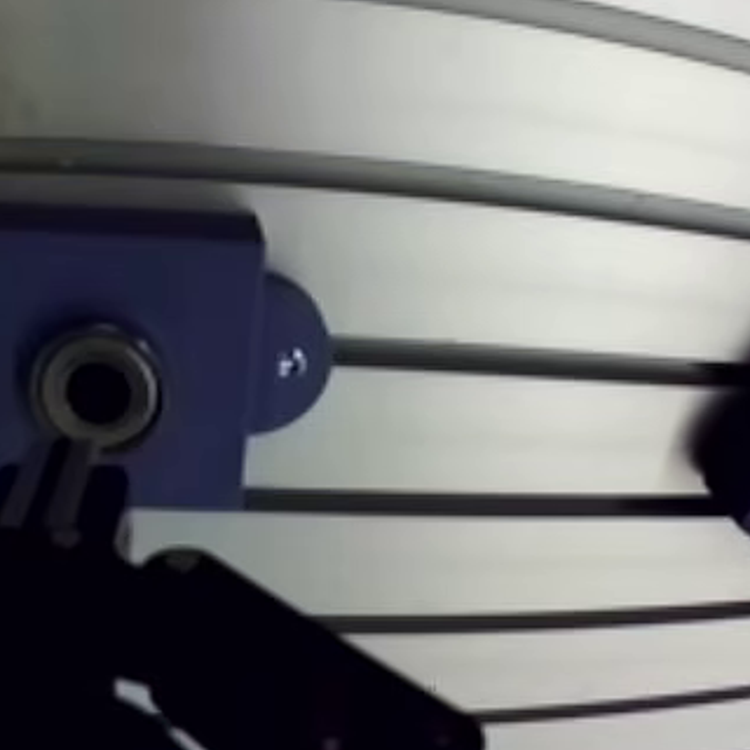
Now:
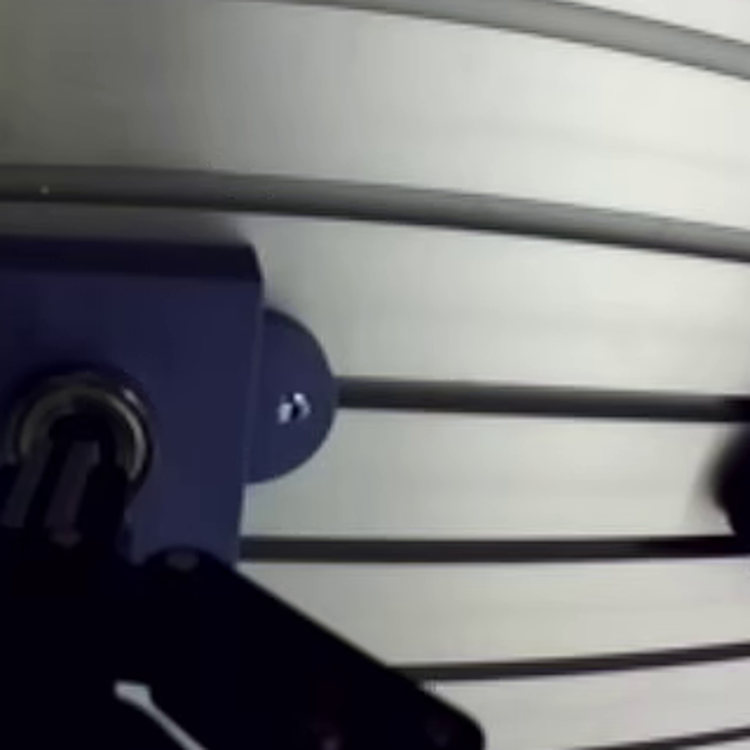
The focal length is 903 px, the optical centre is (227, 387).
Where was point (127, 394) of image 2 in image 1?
[142, 345]
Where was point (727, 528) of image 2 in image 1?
[703, 489]
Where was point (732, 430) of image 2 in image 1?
[706, 393]
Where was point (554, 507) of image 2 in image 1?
[537, 464]
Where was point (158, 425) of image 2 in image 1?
[168, 376]
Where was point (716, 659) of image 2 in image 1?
[696, 618]
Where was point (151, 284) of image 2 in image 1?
[165, 247]
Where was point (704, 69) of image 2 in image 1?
[675, 55]
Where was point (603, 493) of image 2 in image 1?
[584, 451]
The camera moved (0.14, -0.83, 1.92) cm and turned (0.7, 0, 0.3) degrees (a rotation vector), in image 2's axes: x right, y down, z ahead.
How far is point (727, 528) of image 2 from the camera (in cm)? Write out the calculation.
Same point in image 1: (703, 489)
Lens distortion: too large to triangulate
Depth by eye: about 25.8 cm
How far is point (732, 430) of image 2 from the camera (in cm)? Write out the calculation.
Same point in image 1: (706, 393)
Lens distortion: too large to triangulate
Depth by eye: about 24.2 cm
